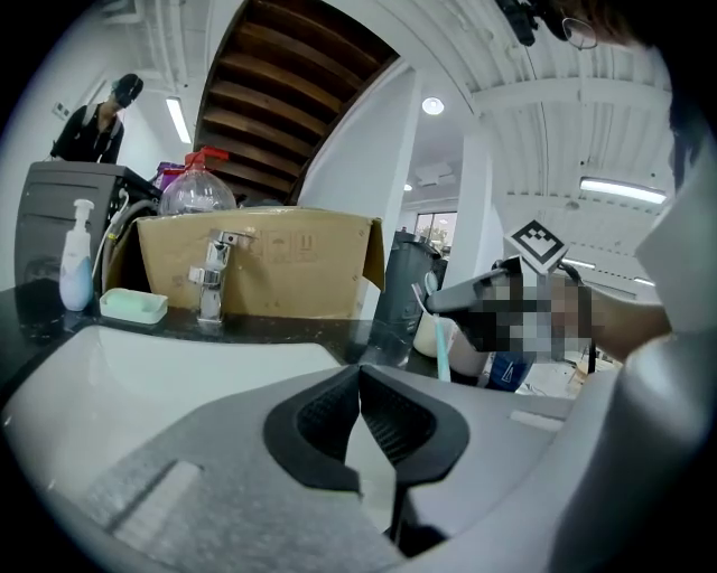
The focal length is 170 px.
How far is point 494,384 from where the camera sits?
240 mm

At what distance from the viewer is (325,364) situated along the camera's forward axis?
0.261m

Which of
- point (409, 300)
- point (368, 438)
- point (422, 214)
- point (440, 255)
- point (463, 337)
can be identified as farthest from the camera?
point (422, 214)

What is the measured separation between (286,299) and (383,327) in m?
0.305

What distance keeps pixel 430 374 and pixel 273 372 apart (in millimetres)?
271

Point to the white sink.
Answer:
[136, 368]

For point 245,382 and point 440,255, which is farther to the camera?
point 440,255

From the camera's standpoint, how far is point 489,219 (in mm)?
1187

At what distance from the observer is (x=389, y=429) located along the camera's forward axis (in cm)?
7.5

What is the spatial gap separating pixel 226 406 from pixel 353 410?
73 millimetres

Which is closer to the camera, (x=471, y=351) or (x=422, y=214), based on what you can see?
(x=471, y=351)

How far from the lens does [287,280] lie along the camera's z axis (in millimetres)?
374

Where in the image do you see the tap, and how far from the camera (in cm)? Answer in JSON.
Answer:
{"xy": [211, 279], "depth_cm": 24.3}

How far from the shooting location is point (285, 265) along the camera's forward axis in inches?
14.15

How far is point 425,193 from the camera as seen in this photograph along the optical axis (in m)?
4.058

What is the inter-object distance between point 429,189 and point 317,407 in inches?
199.98

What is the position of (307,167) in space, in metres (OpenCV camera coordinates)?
(-0.563, -1.317, 1.634)

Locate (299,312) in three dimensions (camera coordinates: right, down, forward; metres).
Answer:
(-0.151, 0.074, 0.423)

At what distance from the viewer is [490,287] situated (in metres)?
0.174
